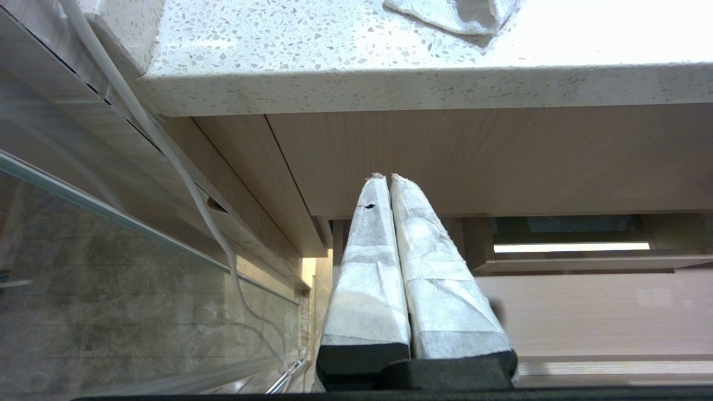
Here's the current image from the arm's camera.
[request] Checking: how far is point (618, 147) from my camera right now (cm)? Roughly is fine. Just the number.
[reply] 34
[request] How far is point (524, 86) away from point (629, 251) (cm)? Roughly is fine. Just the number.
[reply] 56
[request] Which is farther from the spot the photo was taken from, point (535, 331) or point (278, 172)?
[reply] point (535, 331)
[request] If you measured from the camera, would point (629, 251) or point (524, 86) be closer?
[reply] point (524, 86)
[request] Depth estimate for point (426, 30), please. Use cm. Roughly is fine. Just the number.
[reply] 21
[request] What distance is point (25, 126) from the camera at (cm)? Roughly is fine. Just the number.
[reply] 19
